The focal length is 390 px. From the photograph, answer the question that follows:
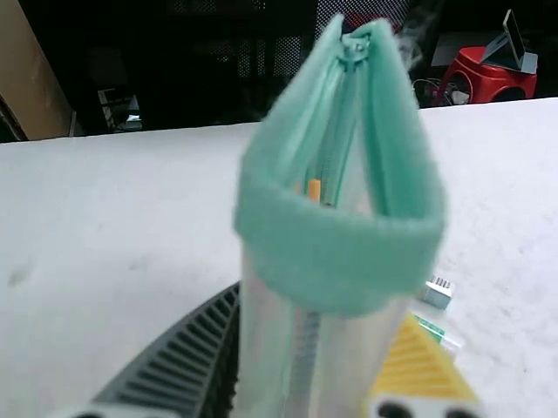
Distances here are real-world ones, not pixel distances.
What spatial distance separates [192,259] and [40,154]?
260 millimetres

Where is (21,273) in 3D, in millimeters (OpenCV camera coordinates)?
(-222, 54, 338)

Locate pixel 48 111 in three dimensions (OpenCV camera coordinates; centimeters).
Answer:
(-76.2, -32.3, 129.9)

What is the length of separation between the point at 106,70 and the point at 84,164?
4.750 feet

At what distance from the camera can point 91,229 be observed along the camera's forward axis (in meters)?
0.380

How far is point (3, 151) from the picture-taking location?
0.471m

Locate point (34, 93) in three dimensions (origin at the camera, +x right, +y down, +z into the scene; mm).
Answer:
(-757, -359, 1215)

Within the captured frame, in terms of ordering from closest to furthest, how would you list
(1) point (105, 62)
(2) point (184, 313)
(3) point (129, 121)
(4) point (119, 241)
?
(2) point (184, 313) < (4) point (119, 241) < (3) point (129, 121) < (1) point (105, 62)

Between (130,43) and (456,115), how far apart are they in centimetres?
48.0

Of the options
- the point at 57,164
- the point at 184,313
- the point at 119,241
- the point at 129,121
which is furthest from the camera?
the point at 129,121

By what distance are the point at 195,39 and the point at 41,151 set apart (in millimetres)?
256

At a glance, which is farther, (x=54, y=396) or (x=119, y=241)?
(x=119, y=241)

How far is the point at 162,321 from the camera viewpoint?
30.5 cm

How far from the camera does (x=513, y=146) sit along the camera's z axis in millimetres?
505

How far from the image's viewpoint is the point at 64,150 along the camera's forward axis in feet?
1.566

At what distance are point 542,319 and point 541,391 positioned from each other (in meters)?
0.065

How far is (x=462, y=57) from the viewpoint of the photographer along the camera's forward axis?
1.725 meters

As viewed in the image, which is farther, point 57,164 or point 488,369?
point 57,164

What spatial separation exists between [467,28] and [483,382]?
2.132 meters

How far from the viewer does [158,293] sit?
12.81 inches

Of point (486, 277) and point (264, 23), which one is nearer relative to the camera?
point (486, 277)

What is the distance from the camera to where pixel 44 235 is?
37.2 cm

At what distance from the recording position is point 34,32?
4.461 feet
